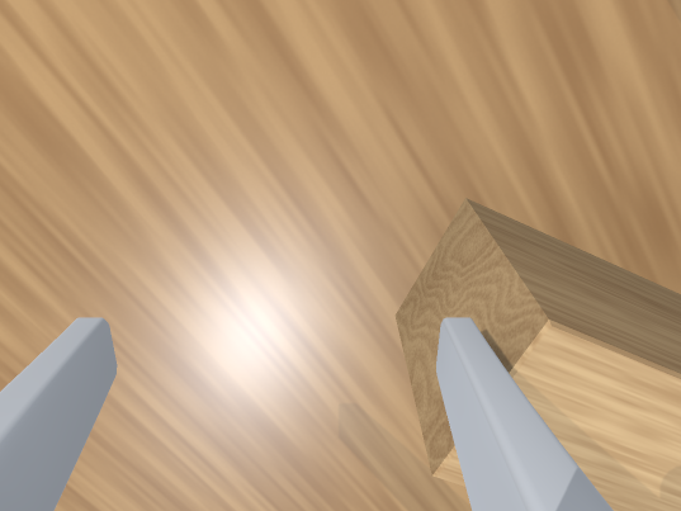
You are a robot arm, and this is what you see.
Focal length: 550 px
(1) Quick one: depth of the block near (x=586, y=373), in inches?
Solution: 4.4 in
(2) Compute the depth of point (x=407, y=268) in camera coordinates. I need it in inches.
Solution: 7.0 in
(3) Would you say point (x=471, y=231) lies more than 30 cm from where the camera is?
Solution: Nope
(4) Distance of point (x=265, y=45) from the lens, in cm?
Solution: 14.7 cm
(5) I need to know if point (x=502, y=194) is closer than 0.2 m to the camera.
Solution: Yep
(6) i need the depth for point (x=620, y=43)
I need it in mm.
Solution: 151 mm
